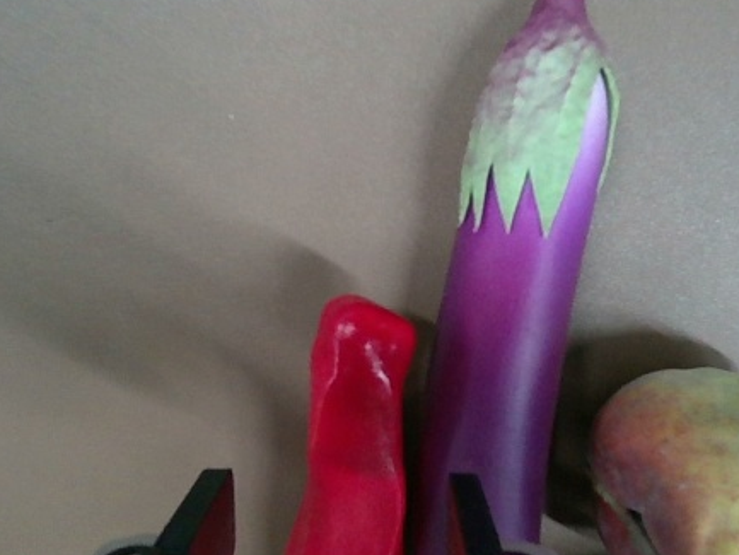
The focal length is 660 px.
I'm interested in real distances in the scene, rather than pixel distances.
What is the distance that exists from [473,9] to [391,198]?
0.06m

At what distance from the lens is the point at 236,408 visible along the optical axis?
0.707 feet

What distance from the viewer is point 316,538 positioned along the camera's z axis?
0.607 ft

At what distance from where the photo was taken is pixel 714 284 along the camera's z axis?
0.674ft

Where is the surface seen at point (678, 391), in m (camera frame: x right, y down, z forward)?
(0.087, 0.032, 0.183)

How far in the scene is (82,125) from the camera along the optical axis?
19.4cm

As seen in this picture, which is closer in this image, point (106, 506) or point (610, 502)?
point (610, 502)

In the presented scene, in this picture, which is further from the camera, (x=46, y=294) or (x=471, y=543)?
(x=46, y=294)

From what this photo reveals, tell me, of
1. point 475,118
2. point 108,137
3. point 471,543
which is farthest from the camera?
point 108,137

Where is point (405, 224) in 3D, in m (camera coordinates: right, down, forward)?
(0.011, -0.016, 0.201)

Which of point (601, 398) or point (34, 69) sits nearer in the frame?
point (34, 69)

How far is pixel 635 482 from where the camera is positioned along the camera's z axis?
183 mm

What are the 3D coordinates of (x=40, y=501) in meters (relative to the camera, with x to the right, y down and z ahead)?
(-0.111, 0.076, 0.224)

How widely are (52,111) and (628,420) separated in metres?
0.19

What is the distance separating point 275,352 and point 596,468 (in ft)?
0.35

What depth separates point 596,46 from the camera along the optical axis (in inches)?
6.29

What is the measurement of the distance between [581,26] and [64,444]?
20.1cm

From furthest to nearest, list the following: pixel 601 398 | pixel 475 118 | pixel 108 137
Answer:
1. pixel 601 398
2. pixel 108 137
3. pixel 475 118

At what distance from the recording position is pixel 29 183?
19.8 cm

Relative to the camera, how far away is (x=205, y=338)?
210 millimetres

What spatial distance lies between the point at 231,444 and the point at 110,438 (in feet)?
0.13

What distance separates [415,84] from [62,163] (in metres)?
0.11

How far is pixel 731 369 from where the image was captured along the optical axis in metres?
0.21
